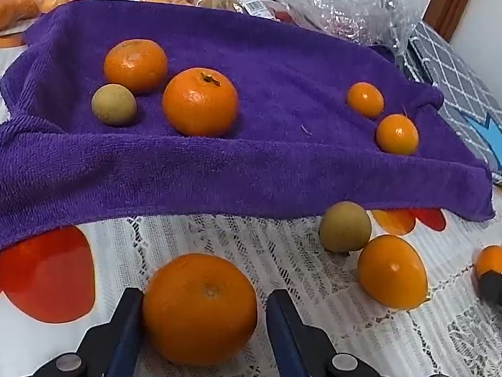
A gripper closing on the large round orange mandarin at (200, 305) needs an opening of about four centimetres.
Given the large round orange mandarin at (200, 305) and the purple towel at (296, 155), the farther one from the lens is the purple towel.
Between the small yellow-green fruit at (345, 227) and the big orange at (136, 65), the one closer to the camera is the small yellow-green fruit.
